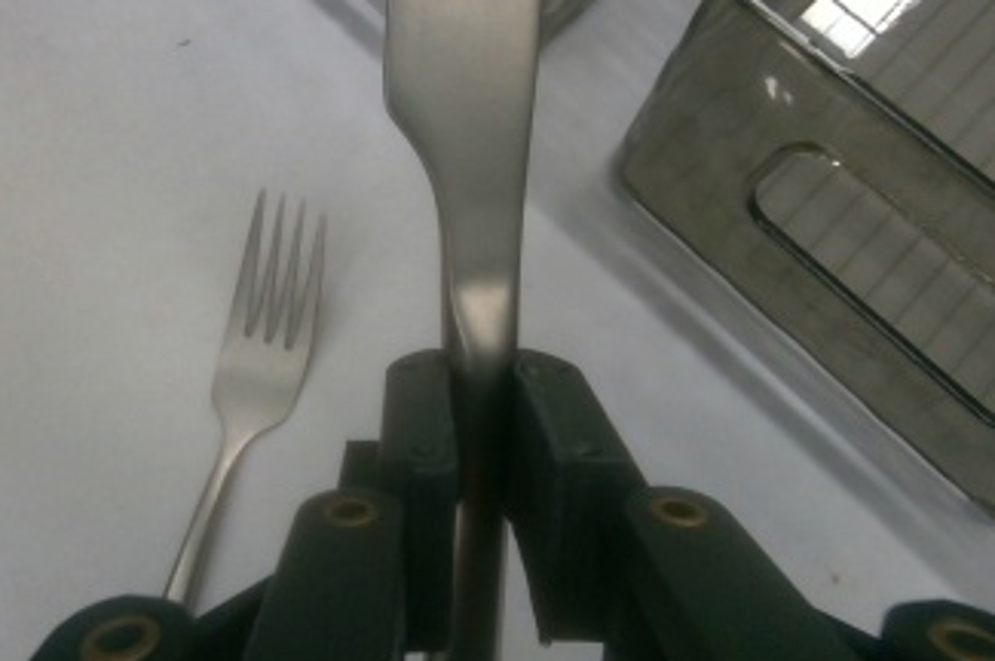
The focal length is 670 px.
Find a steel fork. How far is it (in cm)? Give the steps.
Location: (274, 310)
Opposite edges: (213, 397), (287, 415)
Size in the image = √((287 - 213)² + (415 - 397)²) = 76 px
Actual size ≈ 2.1 cm
Distance = focal length × actual size / size in the image = 670 × 2.1 / 76 = 18.5 cm
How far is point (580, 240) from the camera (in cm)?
19.2
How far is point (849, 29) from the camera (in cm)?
20.7
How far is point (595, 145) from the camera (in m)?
0.198
